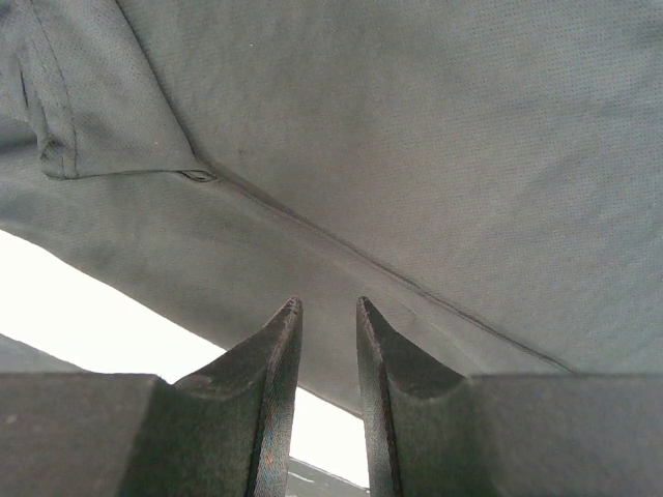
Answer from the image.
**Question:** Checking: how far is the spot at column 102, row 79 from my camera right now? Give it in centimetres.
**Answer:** 17.7 cm

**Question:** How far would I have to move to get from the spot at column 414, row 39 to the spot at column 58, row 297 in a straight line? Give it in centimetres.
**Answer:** 24.1 cm

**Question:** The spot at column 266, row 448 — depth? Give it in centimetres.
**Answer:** 7.3 cm

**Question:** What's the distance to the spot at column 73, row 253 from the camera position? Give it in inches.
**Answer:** 8.9 in

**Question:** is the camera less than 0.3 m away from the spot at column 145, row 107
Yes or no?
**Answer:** Yes

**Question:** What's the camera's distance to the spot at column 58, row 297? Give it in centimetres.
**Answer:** 24.2 cm

